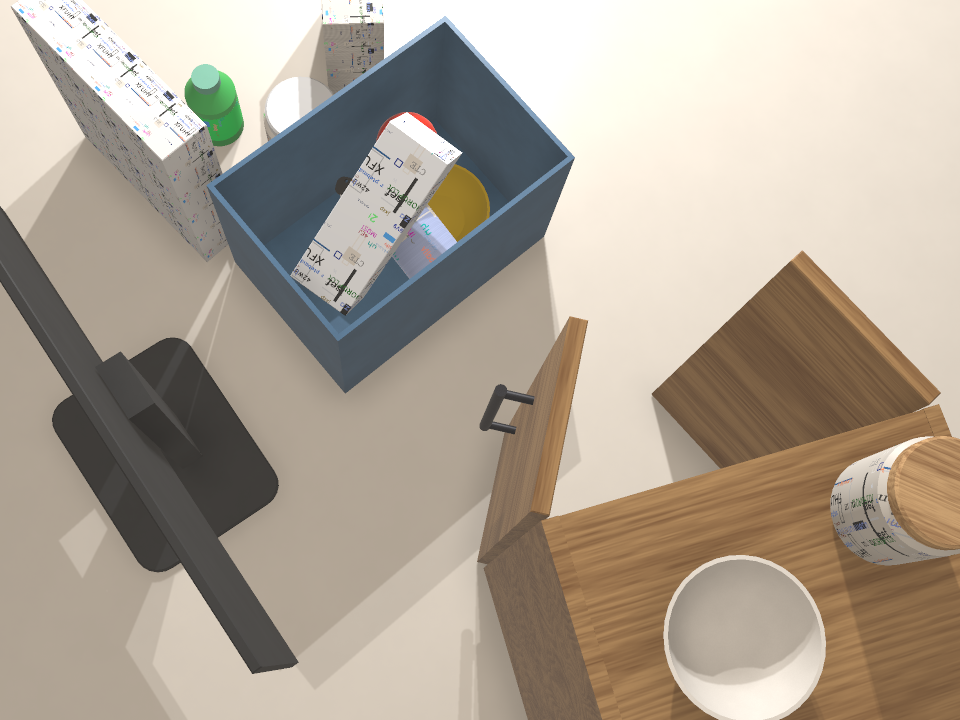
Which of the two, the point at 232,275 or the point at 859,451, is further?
the point at 232,275

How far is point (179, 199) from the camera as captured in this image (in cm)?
110.5

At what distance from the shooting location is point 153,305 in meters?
1.265

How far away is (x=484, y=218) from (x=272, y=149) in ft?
0.937

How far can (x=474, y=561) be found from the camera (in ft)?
4.015

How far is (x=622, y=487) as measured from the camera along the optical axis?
1.258 m

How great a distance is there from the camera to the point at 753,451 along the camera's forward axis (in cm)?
115.8

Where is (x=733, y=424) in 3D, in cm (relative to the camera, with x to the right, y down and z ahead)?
(26.1, 6.6, 115.2)

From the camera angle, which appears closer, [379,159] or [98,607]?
[379,159]

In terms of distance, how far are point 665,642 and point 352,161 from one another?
2.380ft

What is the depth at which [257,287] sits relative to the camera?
127.1cm

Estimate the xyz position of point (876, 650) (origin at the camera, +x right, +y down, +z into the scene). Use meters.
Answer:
(0.276, 0.202, 0.780)

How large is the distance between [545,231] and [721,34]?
1.192 feet

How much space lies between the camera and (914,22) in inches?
56.86

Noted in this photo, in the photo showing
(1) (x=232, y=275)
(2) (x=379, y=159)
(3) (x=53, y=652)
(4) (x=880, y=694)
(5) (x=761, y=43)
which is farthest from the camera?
(5) (x=761, y=43)

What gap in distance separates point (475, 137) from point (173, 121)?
1.234 feet

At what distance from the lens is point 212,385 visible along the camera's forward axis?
1.238 m
